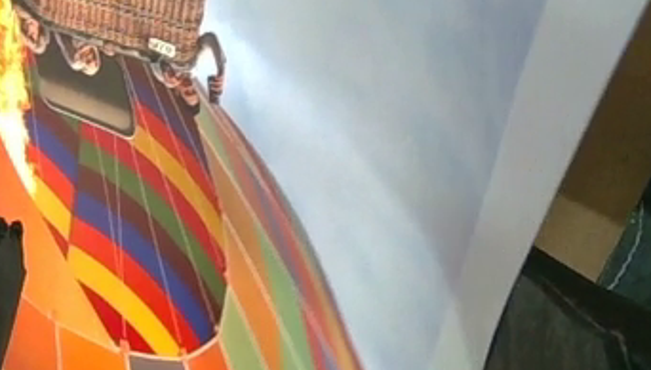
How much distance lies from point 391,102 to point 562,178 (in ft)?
0.125

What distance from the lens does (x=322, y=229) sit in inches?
8.02

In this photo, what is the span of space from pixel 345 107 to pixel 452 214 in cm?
3.3

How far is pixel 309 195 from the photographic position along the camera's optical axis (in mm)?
201

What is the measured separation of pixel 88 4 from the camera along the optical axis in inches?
8.47

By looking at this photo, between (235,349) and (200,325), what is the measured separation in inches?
0.54

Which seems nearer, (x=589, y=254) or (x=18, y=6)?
(x=589, y=254)

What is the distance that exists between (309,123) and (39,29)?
9.5cm

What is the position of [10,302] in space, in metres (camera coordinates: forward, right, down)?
(0.142, -0.055, 0.020)

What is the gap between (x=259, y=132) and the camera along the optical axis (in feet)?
0.662

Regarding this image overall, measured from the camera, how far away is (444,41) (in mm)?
162

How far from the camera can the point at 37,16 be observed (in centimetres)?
23.0

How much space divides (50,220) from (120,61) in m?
0.083

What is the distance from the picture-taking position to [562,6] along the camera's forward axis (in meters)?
0.147

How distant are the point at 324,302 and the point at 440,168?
5.6 centimetres

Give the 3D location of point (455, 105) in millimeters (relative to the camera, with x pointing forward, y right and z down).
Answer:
(168, 26, -16)

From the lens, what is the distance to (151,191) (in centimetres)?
23.8

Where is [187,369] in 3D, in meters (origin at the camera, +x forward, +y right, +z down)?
(0.270, -0.045, 0.060)

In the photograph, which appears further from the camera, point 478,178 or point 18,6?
point 18,6

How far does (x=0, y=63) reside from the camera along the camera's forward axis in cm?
25.4
